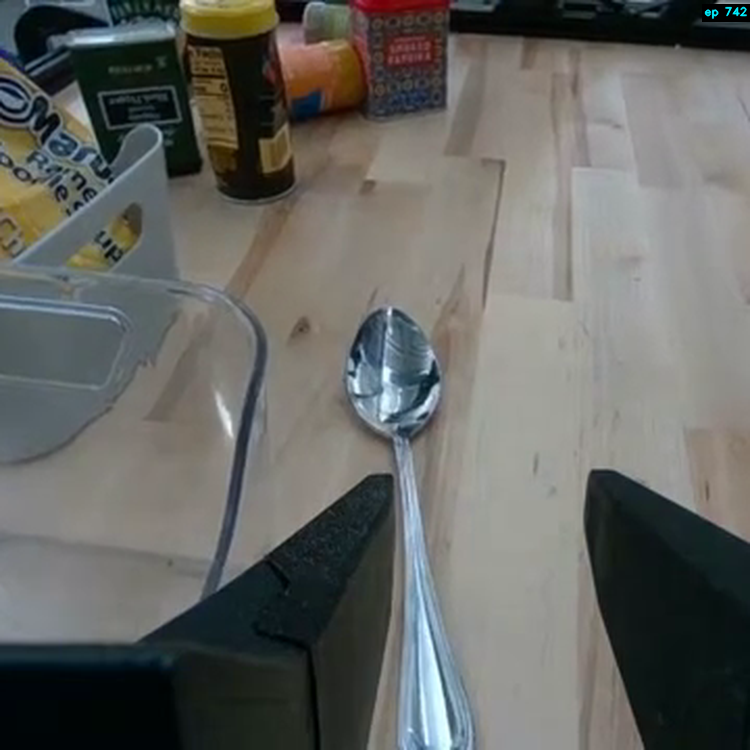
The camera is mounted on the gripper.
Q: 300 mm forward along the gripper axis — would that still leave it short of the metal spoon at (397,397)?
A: nope
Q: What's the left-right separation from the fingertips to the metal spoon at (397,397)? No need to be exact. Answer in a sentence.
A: With respect to the gripper tips, the lateral displacement of the metal spoon at (397,397) is 24 mm left.
